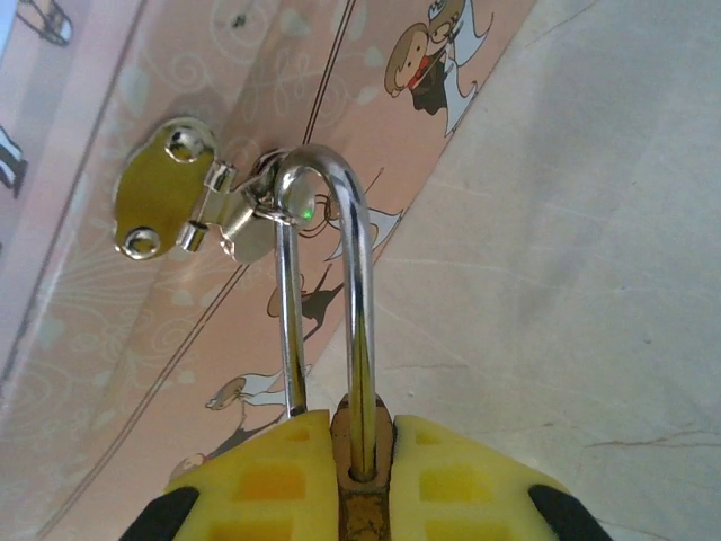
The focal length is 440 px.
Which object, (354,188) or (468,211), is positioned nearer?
(354,188)

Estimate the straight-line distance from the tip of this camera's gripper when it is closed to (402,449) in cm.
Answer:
2.0

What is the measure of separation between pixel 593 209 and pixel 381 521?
0.081 m

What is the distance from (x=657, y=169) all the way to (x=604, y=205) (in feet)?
0.040

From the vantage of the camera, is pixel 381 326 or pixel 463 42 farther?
pixel 381 326

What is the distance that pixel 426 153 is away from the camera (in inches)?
4.64

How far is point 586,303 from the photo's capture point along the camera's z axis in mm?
101

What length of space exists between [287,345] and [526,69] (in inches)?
3.52

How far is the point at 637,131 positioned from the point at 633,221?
2.0cm

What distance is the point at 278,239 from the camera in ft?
0.267

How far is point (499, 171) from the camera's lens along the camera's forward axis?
0.371 ft

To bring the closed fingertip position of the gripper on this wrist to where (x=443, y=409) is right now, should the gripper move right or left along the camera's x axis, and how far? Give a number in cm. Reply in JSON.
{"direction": "right", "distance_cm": 2.2}

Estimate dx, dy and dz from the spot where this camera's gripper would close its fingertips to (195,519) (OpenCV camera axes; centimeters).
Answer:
(-2.3, -0.3, -3.5)

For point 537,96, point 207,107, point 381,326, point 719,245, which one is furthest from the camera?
point 381,326

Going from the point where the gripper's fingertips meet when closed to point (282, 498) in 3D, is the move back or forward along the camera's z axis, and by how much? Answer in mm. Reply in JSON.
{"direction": "back", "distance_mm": 29}

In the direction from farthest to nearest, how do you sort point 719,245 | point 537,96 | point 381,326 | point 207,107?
point 381,326, point 537,96, point 719,245, point 207,107

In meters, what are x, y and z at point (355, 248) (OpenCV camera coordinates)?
(0.000, -0.004, 0.069)

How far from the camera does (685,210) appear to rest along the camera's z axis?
0.092 metres

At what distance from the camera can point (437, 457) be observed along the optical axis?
7.2cm

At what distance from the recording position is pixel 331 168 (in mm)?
68

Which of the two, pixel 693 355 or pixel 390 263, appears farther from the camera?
pixel 390 263

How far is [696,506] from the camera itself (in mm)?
88

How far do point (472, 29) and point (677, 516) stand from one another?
11.5cm

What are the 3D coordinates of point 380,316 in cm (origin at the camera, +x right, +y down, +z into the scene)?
(0.7, 1.3, 12.9)

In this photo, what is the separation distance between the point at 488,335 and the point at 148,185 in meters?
0.085

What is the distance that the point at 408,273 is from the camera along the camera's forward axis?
0.125 meters

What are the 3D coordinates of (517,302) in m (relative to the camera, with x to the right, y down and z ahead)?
(0.040, 0.008, 0.109)
